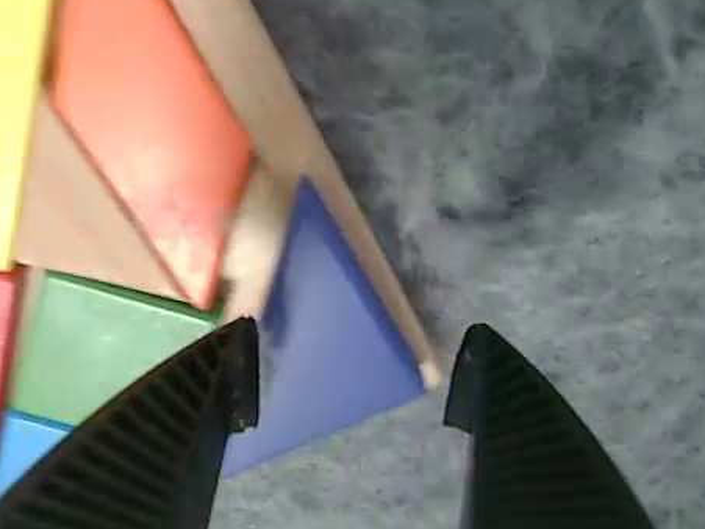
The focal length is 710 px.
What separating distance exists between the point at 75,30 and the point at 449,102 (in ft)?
0.22

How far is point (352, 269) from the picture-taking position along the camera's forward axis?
5.40 inches

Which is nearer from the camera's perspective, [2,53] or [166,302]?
[2,53]

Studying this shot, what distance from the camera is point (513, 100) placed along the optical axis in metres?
0.13

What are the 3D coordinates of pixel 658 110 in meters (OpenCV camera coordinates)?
(0.056, -0.028, 0.134)

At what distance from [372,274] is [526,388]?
4.0 cm

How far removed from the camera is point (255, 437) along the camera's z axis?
16.1cm

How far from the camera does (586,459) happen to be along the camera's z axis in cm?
9.7

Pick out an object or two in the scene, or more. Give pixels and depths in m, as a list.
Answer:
- blue triangle [322,326]: 0.143 m

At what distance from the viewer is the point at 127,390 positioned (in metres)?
0.10

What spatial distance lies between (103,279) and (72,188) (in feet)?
0.06

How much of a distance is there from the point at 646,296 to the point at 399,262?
0.05 m

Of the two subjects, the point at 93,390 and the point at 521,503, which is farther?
the point at 93,390

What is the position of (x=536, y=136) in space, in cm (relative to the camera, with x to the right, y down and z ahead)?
(3.5, -2.4, 13.6)

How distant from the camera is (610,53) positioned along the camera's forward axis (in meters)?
0.13

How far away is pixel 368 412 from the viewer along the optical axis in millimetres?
153

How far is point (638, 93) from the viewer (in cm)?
13.2

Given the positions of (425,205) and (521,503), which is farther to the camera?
(425,205)
